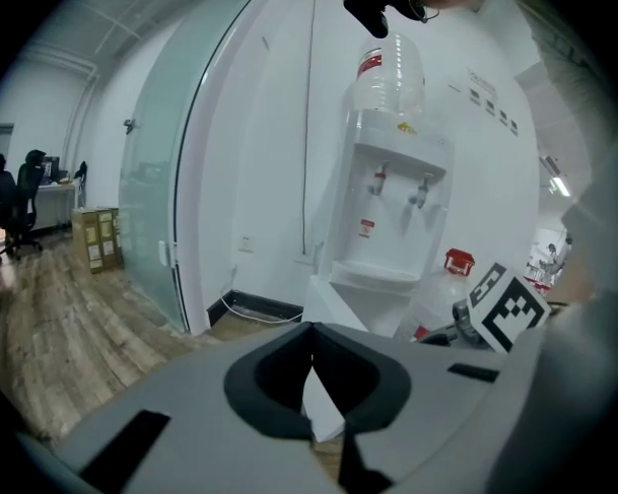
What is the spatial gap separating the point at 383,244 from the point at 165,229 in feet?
2.242

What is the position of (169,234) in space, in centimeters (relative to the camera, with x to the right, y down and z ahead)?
(-46.7, -4.3, 40.9)

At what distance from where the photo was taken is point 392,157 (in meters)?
0.320

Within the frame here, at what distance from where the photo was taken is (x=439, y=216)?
327 mm

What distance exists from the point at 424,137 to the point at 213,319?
1.008 meters

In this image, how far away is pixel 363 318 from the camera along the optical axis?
1.439 feet

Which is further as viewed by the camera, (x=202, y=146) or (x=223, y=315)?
(x=223, y=315)

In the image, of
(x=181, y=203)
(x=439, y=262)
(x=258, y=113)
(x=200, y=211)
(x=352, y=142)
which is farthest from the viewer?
(x=439, y=262)

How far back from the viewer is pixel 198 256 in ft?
1.650

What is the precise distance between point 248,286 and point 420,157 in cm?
86.5

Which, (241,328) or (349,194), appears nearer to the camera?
(349,194)

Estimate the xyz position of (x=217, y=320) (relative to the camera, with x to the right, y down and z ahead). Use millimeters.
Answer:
(-444, 357, 638)

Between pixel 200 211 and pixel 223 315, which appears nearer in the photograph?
pixel 200 211

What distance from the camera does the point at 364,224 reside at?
14.97 inches

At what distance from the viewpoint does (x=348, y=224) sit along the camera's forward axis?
38.0 cm

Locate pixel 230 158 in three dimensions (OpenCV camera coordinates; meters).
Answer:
(-0.325, -0.372, 0.549)

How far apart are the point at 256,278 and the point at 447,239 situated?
958 mm

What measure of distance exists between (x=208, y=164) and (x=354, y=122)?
487 mm

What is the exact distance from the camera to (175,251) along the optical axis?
0.422 m

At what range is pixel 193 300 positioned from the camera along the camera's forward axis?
50.0cm

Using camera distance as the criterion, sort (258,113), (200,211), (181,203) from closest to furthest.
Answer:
(181,203) → (200,211) → (258,113)

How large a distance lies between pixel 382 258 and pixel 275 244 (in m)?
0.458

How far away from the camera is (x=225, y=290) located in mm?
710
